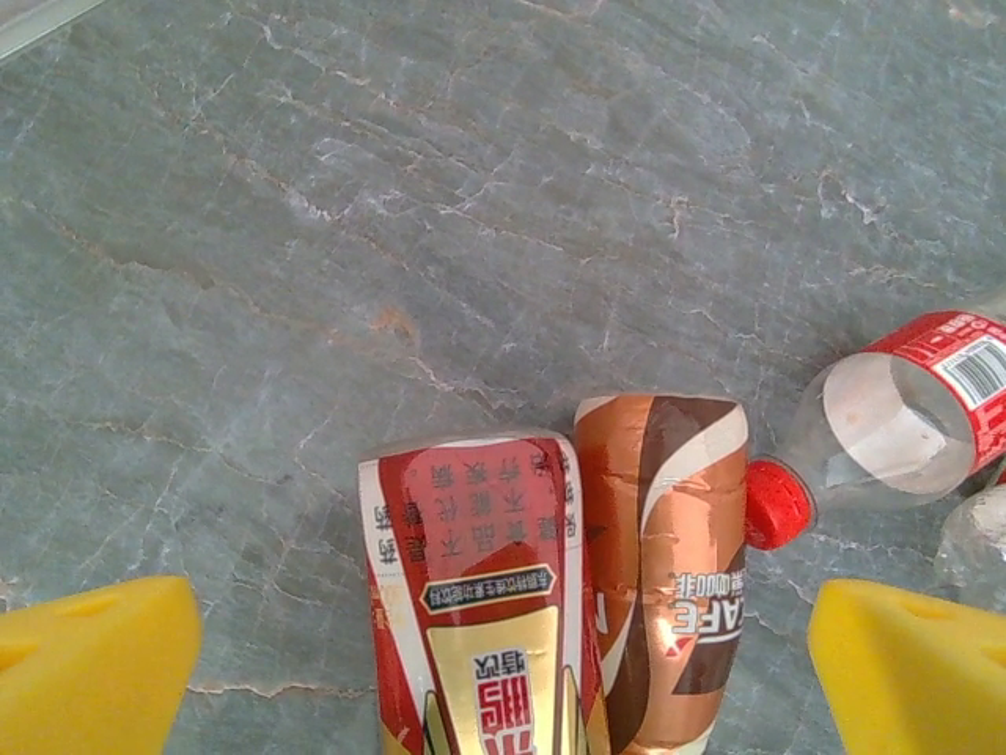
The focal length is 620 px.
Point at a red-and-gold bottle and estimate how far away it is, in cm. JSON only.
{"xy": [472, 614], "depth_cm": 16.0}
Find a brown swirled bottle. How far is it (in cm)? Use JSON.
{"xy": [668, 551], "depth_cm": 18.7}
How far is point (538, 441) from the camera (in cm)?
17.7
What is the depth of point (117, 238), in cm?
22.4
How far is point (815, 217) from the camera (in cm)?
30.3
